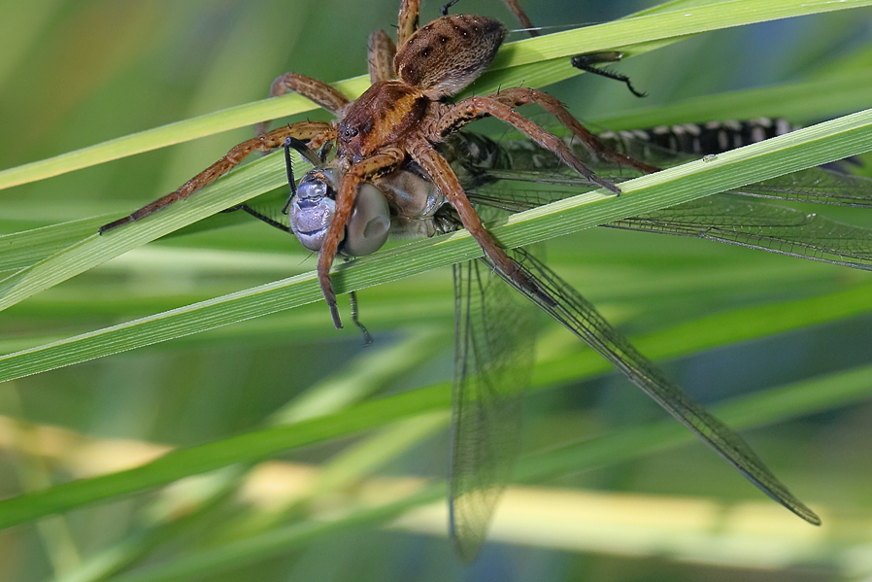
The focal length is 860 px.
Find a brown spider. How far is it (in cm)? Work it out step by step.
Pixel: (411, 119)
Opposite edges: (99, 231), (551, 96)
Apparent size = √((551 − 99)² + (231 − 96)²) = 472 px
True size ≈ 3.6 cm
Distance from the camera = focal length × true size / apparent size = 860 × 3.6 / 472 = 6.6 cm
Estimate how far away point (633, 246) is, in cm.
7.6
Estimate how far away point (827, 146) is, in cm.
4.8
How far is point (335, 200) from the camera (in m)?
0.060
